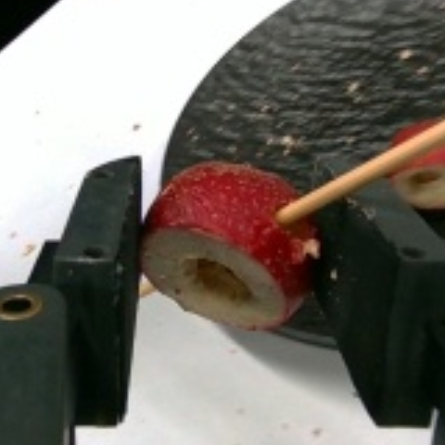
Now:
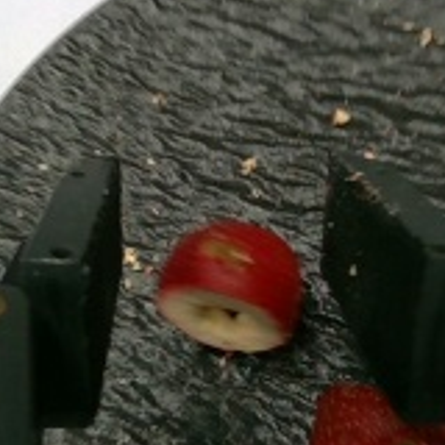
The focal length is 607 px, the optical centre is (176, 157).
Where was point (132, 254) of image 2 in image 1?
[287, 141]
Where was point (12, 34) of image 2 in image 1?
[198, 63]
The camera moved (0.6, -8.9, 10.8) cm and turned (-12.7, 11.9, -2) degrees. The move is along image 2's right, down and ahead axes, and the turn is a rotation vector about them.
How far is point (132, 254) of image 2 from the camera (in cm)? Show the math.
Match in image 1: (287, 141)
Lens distortion: small
Corrected for the turn = (287, 141) rotated by (12.7, -11.9, 2) degrees = (164, 6)
Shift in y = 6 − 254 = -248 px
Pixels from centre = 6 − 157 = -151 px
Depth = (focal length × move down − pixels from centre × move ahead) ÷ shift = (607 × (-8.9) − (-151) × 10.8) ÷ (-248) = (-5402.3 − (-1630.8)) ÷ (-248) = -3771.5 ÷ (-248) = 15.2 cm
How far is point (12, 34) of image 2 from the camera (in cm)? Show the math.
Match in image 1: (198, 63)
Lens distortion: small
Corrected for the turn = (198, 63) rotated by (12.7, -11.9, 2) degrees = (74, -86)
Shift in y = -86 − 34 = -120 px
Pixels from centre = -86 − 157 = -243 px
Depth = (focal length × move down − pixels from centre × move ahead) ÷ shift = (607 × (-8.9) − (-243) × 10.8) ÷ (-120) = (-5402.3 − (-2624.4)) ÷ (-120) = -2777.9 ÷ (-120) = 23.1 cm
